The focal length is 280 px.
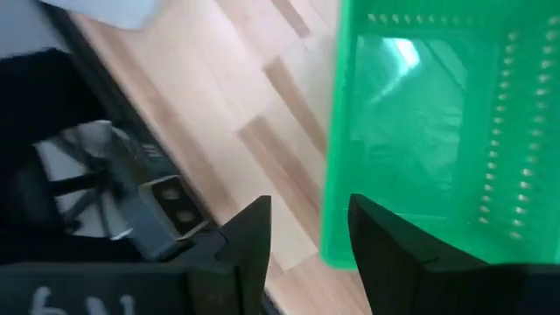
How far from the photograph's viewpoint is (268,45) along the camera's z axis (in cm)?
20.7

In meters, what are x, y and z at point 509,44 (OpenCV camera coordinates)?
(0.150, -0.075, 0.181)

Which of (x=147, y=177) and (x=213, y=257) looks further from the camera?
(x=147, y=177)

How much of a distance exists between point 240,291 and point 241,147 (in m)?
0.168

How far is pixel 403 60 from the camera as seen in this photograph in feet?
0.635

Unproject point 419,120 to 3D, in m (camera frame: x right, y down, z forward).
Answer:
(0.098, -0.027, 0.197)

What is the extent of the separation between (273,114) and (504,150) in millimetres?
159

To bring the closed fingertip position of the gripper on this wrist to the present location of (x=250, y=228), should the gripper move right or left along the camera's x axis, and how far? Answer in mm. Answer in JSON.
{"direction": "left", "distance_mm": 19}

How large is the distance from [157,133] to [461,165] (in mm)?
233

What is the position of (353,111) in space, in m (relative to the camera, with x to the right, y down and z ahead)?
(0.053, -0.034, 0.202)

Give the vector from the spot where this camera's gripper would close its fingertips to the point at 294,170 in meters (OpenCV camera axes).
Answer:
(0.000, -0.009, 0.107)

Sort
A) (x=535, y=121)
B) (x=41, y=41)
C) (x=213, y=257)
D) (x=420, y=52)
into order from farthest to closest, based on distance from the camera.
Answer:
(x=41, y=41) > (x=420, y=52) > (x=535, y=121) > (x=213, y=257)

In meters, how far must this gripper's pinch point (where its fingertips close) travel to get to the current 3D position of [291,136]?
0.109

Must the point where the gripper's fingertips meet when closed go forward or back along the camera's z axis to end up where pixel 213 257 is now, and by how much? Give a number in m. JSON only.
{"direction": "back", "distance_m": 0.050}

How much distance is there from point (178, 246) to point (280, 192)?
0.083m

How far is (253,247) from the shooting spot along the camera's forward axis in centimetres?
6.6

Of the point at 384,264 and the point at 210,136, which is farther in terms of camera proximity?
the point at 210,136

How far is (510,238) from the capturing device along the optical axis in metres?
0.174

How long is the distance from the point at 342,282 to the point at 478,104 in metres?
0.165

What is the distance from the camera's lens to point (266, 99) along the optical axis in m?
0.212

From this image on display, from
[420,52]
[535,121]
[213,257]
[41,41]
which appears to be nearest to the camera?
[213,257]

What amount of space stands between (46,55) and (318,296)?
299mm

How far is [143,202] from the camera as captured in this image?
0.178 meters

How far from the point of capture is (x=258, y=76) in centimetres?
21.0

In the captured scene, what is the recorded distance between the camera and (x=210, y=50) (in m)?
0.213

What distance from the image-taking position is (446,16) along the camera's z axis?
18.0 cm
